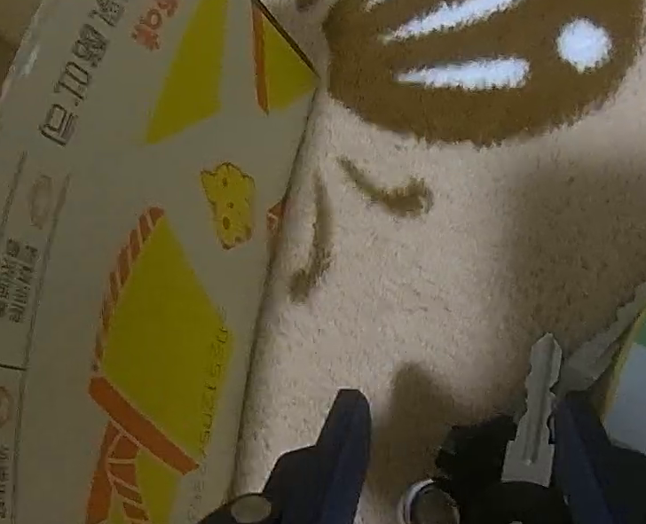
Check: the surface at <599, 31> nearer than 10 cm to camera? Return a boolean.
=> false
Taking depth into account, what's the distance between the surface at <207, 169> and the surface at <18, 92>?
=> 6.6 cm
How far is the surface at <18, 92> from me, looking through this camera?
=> 9.4 cm
